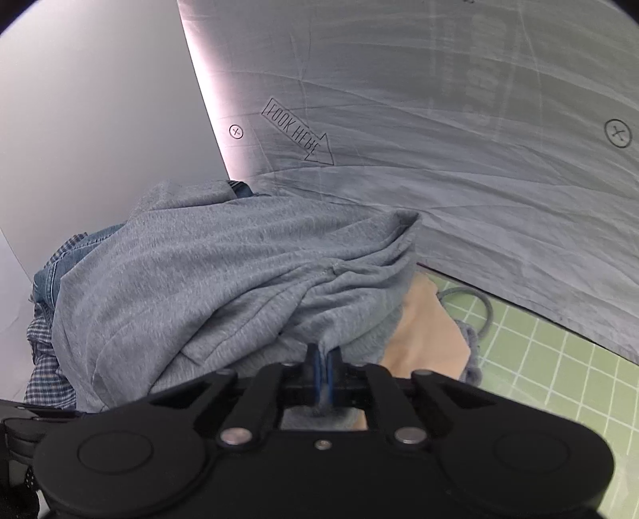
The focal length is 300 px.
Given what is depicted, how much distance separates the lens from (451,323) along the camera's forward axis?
0.232 m

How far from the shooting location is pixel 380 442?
0.055 m

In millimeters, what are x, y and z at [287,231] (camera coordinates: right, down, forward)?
(-29, -34, 220)

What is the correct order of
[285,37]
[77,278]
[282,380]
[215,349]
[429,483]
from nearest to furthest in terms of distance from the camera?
[429,483], [282,380], [215,349], [77,278], [285,37]

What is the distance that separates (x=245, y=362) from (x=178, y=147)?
1.278 feet

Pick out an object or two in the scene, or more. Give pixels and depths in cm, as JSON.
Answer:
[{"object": "wrinkly grey sheet", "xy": [459, 191], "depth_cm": 30.0}, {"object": "green cutting mat", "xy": [559, 367], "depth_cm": 21.2}, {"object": "plain white wall", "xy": [92, 120], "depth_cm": 27.9}, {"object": "grey drawstring", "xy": [491, 311], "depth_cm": 27.5}]

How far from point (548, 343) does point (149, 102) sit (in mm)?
592

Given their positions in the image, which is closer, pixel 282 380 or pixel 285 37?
pixel 282 380

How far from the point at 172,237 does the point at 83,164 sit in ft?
0.884

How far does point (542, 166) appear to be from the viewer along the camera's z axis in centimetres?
21.8

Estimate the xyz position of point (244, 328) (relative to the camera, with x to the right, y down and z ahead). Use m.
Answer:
(-0.044, 0.027, 0.155)

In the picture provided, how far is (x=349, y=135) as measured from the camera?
355 millimetres

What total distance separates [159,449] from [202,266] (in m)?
0.159

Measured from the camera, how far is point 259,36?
0.970ft

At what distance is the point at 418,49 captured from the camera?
0.215 meters

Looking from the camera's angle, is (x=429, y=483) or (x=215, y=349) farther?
(x=215, y=349)

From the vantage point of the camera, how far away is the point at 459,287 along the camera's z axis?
0.309 meters

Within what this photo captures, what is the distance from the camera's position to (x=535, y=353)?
0.231 meters
